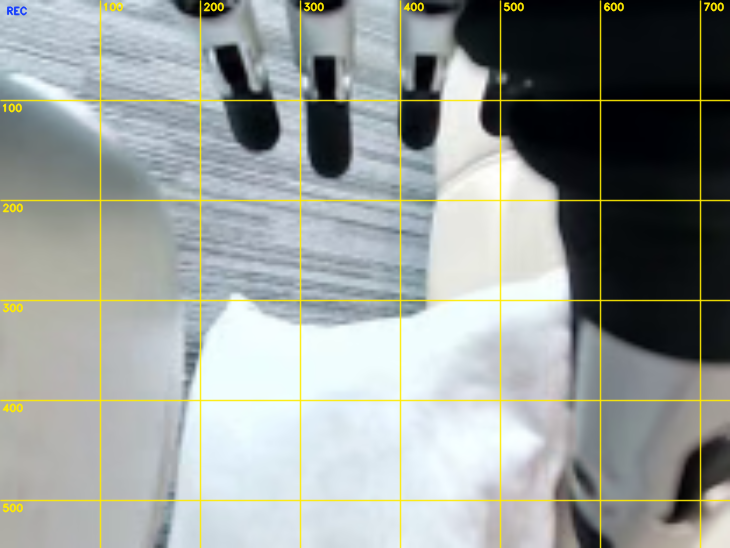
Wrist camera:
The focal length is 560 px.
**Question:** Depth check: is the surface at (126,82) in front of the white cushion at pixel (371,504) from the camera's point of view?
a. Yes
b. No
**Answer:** b.

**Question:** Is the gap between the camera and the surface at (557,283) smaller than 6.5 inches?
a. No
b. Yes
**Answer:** a.

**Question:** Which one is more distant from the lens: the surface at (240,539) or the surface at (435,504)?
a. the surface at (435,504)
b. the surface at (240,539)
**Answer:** b.

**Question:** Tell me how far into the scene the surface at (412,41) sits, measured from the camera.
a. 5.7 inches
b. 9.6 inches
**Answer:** a.

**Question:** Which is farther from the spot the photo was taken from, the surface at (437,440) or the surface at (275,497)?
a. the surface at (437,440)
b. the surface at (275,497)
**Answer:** b.

